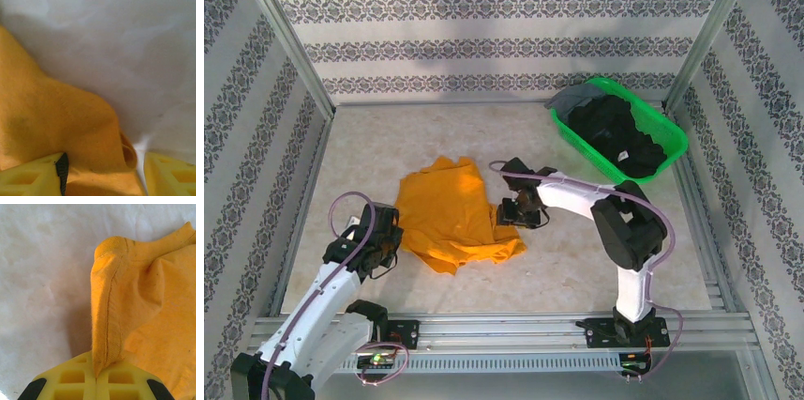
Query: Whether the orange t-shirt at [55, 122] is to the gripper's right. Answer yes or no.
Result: no
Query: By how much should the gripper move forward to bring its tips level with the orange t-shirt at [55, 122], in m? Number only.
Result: 0.006
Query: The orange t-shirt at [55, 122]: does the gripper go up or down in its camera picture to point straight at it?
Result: up
